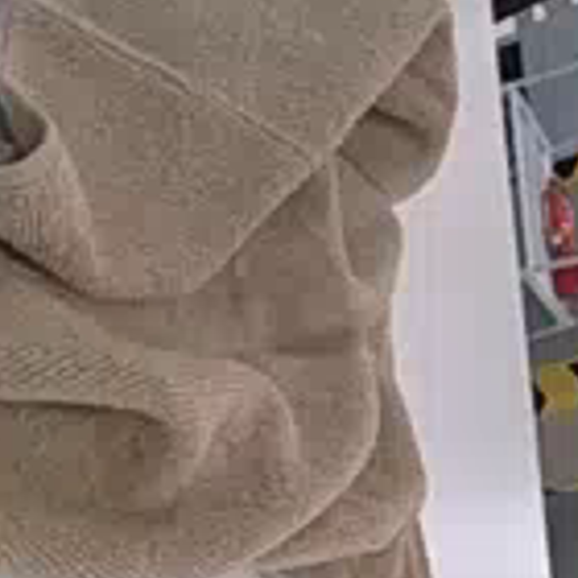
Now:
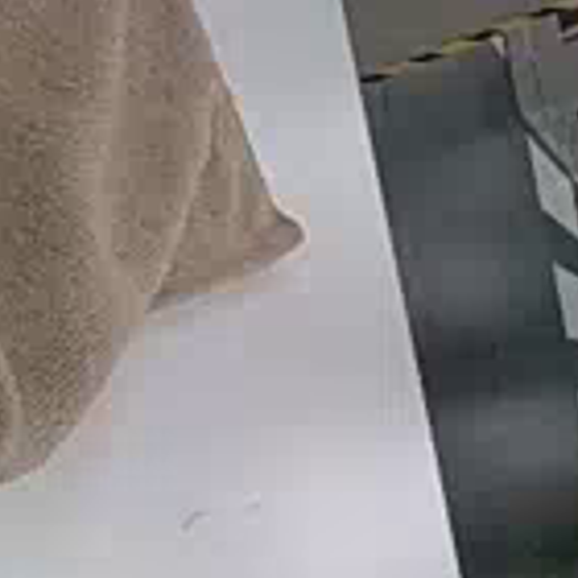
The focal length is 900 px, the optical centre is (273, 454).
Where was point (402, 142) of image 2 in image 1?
[569, 546]
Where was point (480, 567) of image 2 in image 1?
out of view
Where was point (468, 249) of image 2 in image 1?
out of view
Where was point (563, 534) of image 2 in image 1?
out of view
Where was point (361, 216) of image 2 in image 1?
out of view
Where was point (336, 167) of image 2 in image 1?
out of view
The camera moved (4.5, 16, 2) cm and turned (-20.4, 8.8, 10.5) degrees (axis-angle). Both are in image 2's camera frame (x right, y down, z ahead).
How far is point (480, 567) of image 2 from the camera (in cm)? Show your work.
Same point in image 1: out of view, so can't triangulate
Depth ~ 361.7 cm
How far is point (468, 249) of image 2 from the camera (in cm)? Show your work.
Same point in image 1: out of view, so can't triangulate
Depth ~ 434.7 cm
